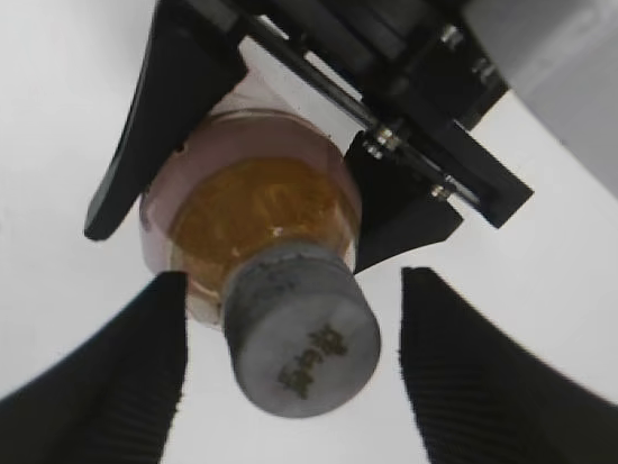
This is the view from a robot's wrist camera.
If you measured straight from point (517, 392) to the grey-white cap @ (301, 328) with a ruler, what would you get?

About 38 mm.

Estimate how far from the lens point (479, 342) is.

About 89 mm.

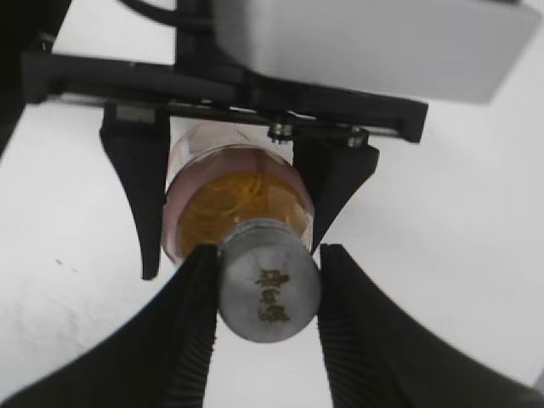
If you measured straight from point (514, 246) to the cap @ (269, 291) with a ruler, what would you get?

About 361 mm.

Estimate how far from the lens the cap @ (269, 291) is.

About 105 mm.

